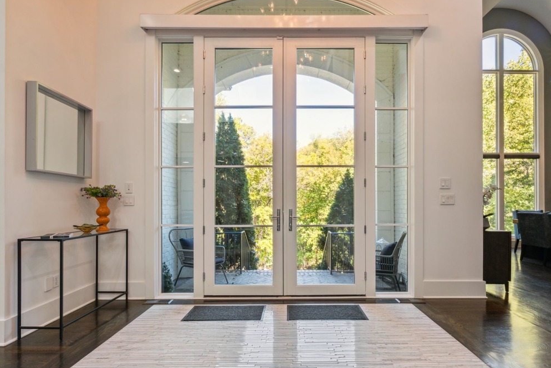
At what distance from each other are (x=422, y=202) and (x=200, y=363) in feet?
8.82

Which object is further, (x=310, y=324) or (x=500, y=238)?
(x=500, y=238)

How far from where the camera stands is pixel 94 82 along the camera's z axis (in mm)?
3962

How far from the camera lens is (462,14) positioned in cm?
396

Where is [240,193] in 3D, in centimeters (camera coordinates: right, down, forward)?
(-37, 10, 399)

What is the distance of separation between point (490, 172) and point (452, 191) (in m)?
6.28

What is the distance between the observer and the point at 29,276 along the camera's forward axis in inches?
114

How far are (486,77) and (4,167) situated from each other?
10023 millimetres

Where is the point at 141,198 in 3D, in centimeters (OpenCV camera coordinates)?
(-138, 15, 392)

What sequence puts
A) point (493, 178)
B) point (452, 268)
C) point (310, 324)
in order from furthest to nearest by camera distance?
1. point (493, 178)
2. point (452, 268)
3. point (310, 324)

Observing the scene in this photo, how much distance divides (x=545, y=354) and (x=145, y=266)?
3.47 metres

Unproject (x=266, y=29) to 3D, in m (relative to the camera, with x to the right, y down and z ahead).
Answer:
(-0.09, -1.60, 3.97)

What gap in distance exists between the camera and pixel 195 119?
398cm

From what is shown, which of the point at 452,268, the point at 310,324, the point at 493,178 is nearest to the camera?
the point at 310,324

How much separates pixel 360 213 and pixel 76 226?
267 cm

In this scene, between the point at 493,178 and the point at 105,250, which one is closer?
the point at 105,250

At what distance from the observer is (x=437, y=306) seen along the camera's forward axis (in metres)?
3.55

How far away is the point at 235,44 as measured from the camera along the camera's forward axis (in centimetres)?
402

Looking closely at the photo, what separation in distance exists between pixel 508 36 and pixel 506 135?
2398 millimetres

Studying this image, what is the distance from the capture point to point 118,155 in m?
3.94

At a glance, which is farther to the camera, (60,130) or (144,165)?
(144,165)

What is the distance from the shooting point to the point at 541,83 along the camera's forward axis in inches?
357

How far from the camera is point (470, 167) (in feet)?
12.7
